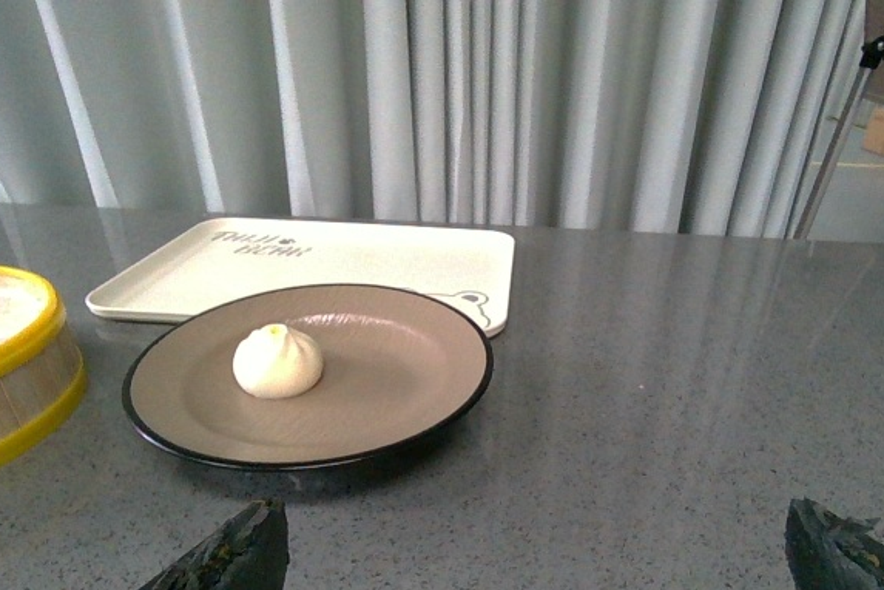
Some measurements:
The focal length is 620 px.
**If the steamer basket at <33, 374> stays put, which way does the plate at <406, 362> go to reach it, right or left?
A) right
B) left**
B) left

**Hey, if I nudge the gripper 100 mm forward, are the fingertips going to end up past the plate at <406, 362>?
A) Yes
B) No**
B) No

